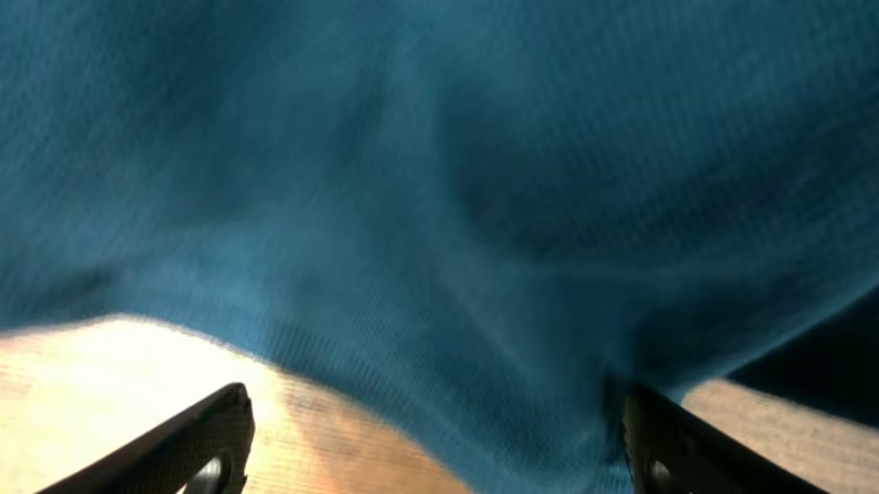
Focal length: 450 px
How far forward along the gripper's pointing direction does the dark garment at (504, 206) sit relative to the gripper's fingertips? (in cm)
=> 2.6 centimeters.
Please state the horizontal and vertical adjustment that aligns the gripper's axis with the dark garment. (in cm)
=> Right 1.6 centimeters and up 3.5 centimeters.
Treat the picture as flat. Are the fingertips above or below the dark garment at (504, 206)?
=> Below.
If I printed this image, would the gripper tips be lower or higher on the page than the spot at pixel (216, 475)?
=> Higher.
